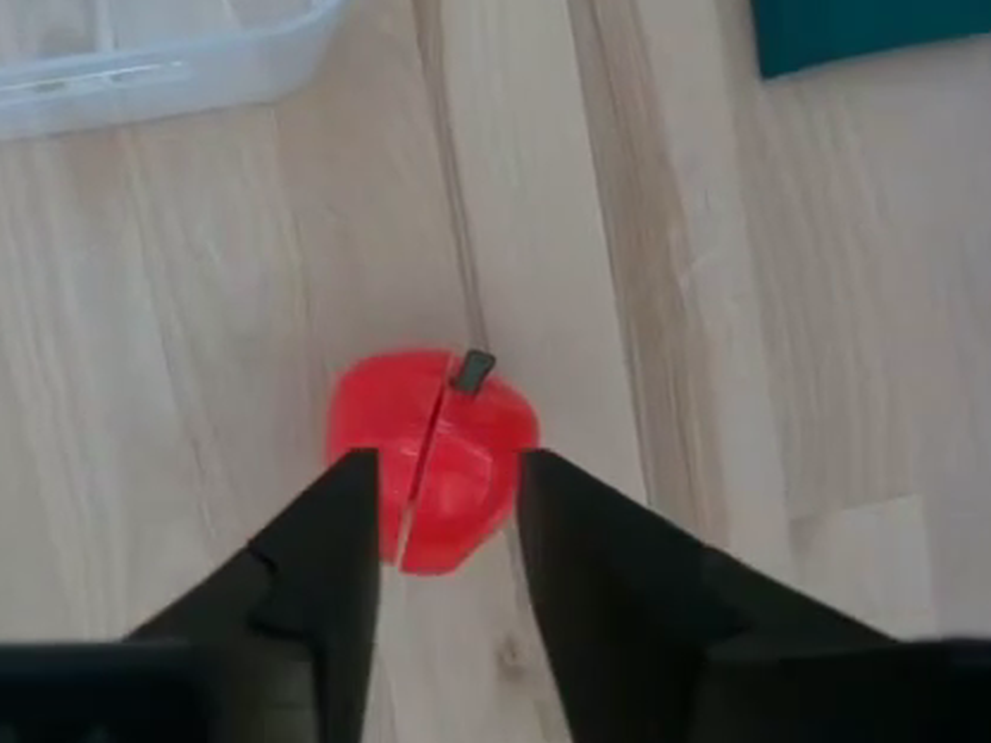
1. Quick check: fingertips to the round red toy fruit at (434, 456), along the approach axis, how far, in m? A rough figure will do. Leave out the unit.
0.07
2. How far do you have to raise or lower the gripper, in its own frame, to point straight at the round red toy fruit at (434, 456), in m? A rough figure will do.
0.03 down
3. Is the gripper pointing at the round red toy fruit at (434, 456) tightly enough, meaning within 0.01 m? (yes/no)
no
